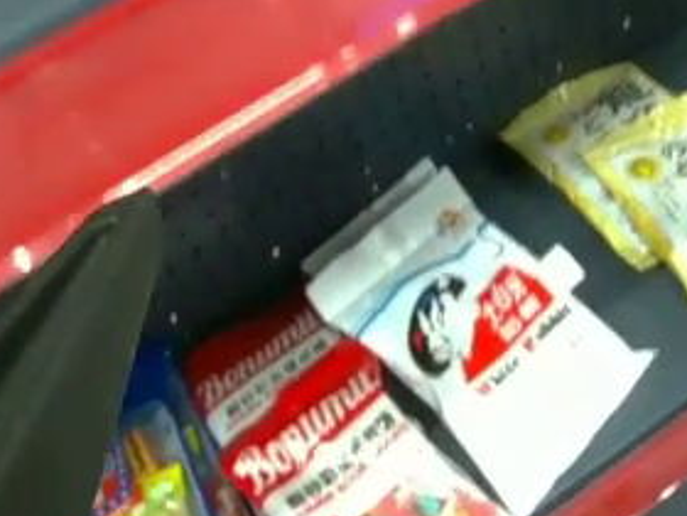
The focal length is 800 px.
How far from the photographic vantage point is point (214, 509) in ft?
1.794

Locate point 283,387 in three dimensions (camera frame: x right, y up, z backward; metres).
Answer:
(-0.041, -0.091, -0.570)

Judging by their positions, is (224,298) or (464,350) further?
(224,298)

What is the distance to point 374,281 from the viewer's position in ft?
1.892

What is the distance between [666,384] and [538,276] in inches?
4.31

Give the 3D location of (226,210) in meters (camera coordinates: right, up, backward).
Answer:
(-0.087, 0.034, -0.618)

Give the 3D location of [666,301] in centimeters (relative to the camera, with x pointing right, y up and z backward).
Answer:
(22.5, -3.1, -54.8)

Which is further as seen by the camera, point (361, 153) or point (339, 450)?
point (361, 153)

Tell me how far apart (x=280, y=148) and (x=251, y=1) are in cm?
42.5

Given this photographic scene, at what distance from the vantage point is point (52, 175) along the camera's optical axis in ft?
0.607

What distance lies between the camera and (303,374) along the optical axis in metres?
0.570

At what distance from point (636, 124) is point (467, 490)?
1.044 feet

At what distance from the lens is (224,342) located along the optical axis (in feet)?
2.127

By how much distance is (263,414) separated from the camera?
22.03 inches

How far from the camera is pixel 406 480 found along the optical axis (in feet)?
1.668

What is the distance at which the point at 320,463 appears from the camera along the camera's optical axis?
51.8cm

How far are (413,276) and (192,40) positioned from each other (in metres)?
0.399

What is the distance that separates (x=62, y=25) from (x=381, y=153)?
1.566 ft

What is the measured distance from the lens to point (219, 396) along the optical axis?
1.992 feet

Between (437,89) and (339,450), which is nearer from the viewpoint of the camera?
(339,450)

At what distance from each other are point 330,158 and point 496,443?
0.254 m
